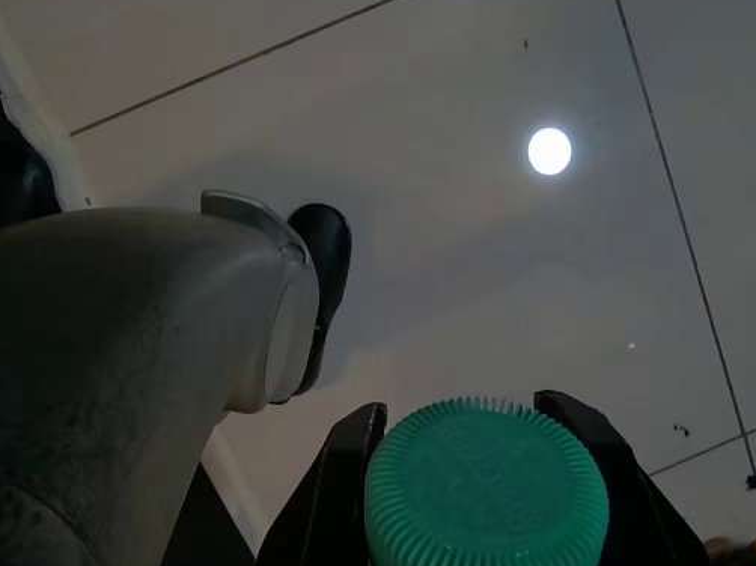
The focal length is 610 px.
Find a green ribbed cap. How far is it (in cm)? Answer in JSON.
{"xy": [487, 505], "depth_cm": 6.6}
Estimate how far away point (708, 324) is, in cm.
66.1
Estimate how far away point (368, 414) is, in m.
0.09
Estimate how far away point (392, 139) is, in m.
0.59
